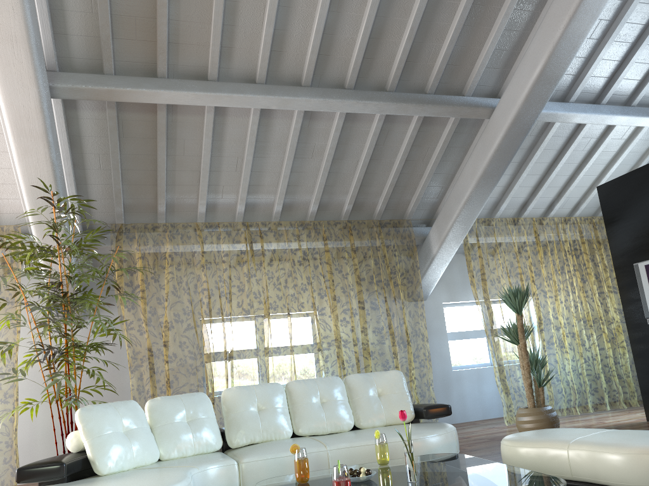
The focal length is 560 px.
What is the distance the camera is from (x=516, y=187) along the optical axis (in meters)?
7.06

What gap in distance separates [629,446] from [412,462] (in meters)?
1.07

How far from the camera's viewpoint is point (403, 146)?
6109mm

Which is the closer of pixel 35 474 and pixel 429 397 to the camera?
pixel 35 474

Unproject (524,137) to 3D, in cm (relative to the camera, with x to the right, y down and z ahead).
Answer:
(200, -106, 562)

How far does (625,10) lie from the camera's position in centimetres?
535

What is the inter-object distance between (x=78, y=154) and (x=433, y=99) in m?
3.45

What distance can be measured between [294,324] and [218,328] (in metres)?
1.61

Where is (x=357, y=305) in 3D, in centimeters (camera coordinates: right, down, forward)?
(70, 134, 1205)

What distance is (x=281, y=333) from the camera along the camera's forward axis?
38.0ft

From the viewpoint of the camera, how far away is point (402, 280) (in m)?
11.9

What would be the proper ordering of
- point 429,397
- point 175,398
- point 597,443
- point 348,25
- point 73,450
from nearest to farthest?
point 597,443 < point 73,450 < point 175,398 < point 348,25 < point 429,397

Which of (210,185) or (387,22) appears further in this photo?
(210,185)

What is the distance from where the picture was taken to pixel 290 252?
1124 centimetres

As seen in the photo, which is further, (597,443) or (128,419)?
(128,419)

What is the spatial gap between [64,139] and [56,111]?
12.4 inches

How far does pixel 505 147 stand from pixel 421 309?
6.81 m

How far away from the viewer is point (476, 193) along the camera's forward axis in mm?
6144

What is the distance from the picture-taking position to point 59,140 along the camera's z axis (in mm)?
5071

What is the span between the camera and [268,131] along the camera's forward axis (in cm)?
560

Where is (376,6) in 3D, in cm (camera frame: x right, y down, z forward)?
(44, -199, 473)

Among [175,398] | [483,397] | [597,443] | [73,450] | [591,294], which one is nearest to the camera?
[597,443]

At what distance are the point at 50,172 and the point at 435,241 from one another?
4.27 meters
